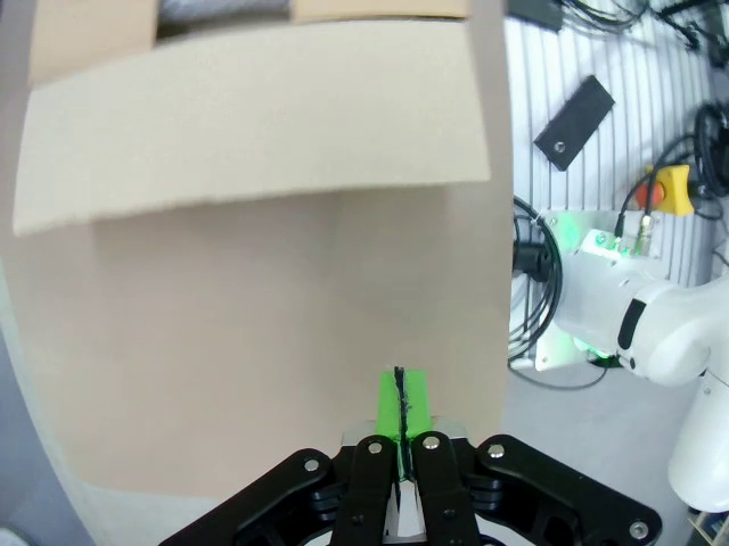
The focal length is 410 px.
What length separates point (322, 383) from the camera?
16.48 inches

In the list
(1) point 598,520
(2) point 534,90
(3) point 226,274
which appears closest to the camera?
(1) point 598,520

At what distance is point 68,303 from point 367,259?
0.998ft

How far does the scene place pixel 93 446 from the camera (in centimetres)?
38.4

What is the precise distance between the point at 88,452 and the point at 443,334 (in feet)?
1.423

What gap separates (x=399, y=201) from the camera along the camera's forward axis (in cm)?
38.7

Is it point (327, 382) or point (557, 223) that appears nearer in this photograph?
point (327, 382)

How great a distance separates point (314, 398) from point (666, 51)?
0.873 m

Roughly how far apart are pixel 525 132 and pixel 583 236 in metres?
0.185

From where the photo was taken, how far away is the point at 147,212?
0.342m

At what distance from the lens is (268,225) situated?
14.45 inches

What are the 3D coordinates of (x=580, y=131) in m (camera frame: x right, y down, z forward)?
(0.354, -0.239, 0.562)

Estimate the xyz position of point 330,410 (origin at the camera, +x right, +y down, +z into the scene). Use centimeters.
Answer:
(-2.8, 13.7, 42.9)

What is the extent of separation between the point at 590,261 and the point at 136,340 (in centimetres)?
57.7

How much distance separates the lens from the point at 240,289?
377mm

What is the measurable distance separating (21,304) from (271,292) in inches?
10.84

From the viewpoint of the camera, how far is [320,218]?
0.376 metres

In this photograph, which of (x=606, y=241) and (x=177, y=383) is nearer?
(x=177, y=383)

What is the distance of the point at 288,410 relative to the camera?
41.8 cm

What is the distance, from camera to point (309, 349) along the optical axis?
40.6 centimetres

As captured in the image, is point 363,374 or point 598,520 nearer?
point 598,520

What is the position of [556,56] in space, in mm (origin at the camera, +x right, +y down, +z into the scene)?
(310, -351, 524)

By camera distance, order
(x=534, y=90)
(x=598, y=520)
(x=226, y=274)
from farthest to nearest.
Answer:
(x=534, y=90) → (x=226, y=274) → (x=598, y=520)
